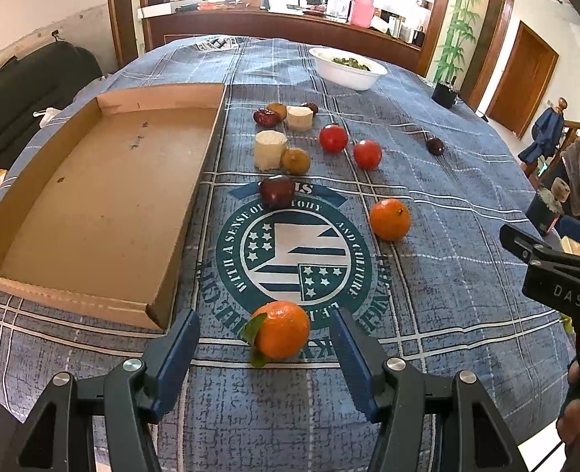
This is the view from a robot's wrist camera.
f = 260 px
Could you estimate how far the spot at pixel (325, 290) is from the camera? Answer in m. Digits only.
0.18
Report the depth value at the spot at pixel (327, 58). Answer in m. Digits only.
0.44
How far from the camera would you say the spot at pixel (334, 264) is? Answer in m. Digits only.
0.19
Does the spot at pixel (148, 307) appear deeper in the image than the spot at pixel (281, 280)? Write 1 for yes and 0 for no.
0
Are the camera and the spot at pixel (337, 194) separated by more than 0.2 m? Write 1 for yes and 0 for no.
1
I'd like the distance from the camera to the spot at pixel (310, 175). Answer in m. Digits only.
0.25
Tell me the distance between the spot at pixel (334, 264) and the spot at pixel (337, 194). Answer in m. Digits only.
0.08
How far apart, point to point, are the spot at pixel (148, 307) and the spot at pixel (325, 290)? Answer in m. Digits only.
0.12
